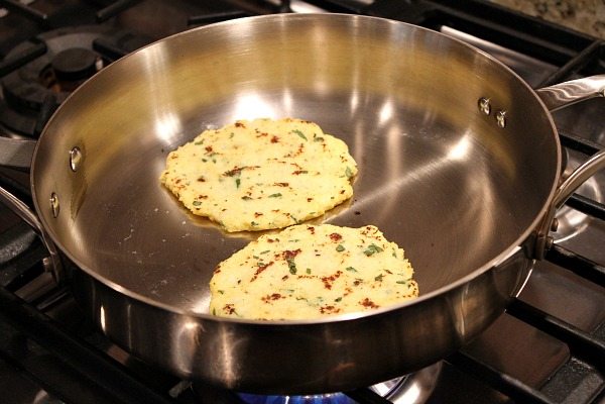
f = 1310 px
**Which has the larger depth value, the skillet interior seen at 331,88 or point 431,309?**
The skillet interior seen at 331,88.

**Of the two, point 325,27 and the flatbread seen at 313,275, which is closest to the camera?**
The flatbread seen at 313,275.

**Distance from camera to point 253,342: does it exceed 1000 mm? Reply YES or NO.**
NO.

**what is distance of point 288,178 to the camera**
Roughly 835 mm.

